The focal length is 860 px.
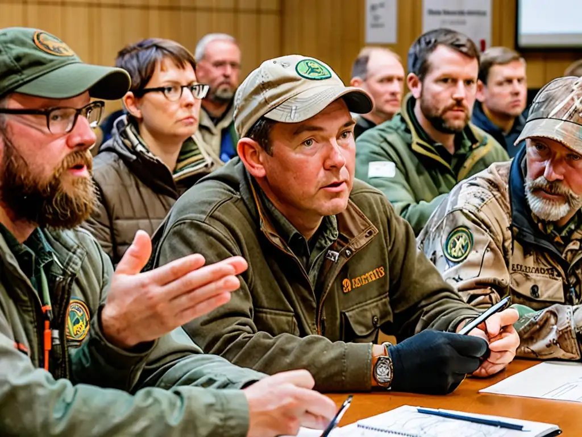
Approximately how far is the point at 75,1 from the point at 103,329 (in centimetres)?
603

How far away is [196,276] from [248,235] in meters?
0.84

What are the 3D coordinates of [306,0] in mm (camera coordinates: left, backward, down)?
(-136, -7750, -1963)

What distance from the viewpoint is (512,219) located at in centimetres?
281

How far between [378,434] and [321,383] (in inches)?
15.3

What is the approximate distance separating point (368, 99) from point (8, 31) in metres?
1.01

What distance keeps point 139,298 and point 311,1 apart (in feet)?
21.6

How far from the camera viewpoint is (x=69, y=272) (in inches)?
71.6

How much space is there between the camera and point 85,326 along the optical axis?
1.87 meters

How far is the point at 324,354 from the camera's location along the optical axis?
2.10 m

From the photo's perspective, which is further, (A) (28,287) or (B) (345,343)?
(B) (345,343)

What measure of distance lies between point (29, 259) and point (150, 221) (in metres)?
2.08

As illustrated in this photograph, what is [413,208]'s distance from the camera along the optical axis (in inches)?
163

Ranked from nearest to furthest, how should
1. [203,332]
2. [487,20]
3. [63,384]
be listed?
[63,384] < [203,332] < [487,20]

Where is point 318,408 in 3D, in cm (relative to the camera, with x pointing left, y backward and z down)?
(-5, -150, 33)

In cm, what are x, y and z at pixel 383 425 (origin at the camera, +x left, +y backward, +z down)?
(-19, -177, 43)

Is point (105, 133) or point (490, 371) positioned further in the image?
point (105, 133)

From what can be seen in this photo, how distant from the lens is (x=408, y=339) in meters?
2.14

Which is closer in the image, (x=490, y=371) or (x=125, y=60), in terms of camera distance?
(x=490, y=371)

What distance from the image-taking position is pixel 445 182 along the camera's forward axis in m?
4.64

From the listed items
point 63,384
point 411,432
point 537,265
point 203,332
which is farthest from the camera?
point 537,265

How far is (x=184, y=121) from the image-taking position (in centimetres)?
407

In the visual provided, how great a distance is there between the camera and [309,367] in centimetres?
208
